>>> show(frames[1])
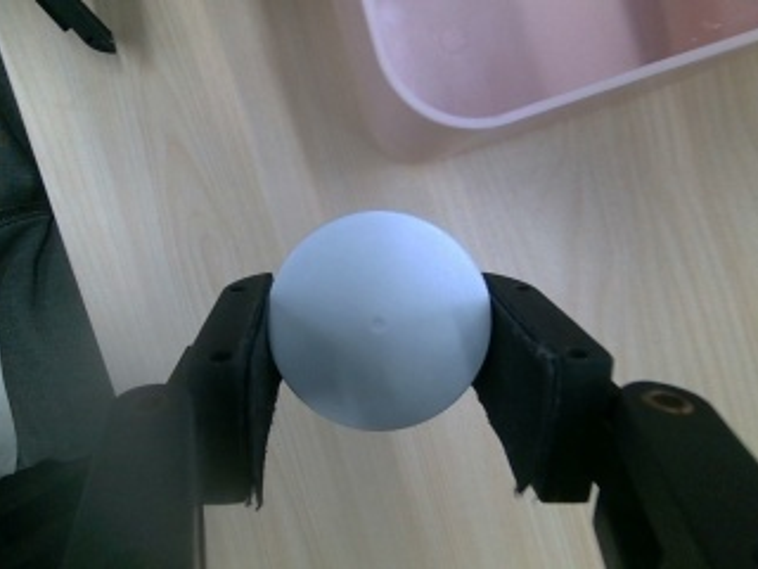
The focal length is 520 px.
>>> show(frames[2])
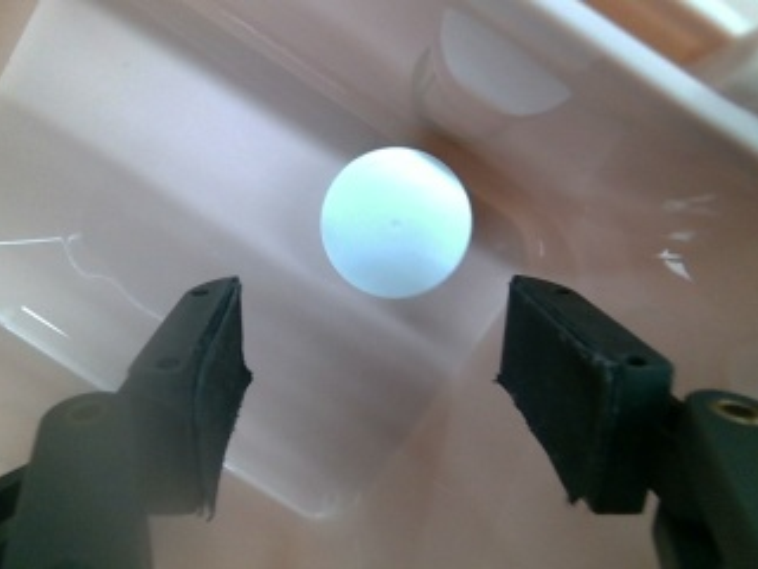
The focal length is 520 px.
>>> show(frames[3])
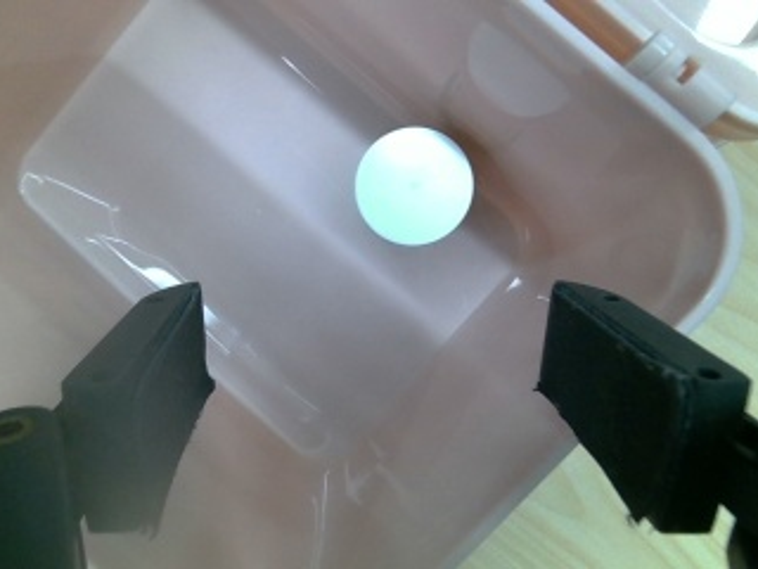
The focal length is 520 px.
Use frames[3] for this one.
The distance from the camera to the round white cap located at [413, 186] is 17.6 cm.
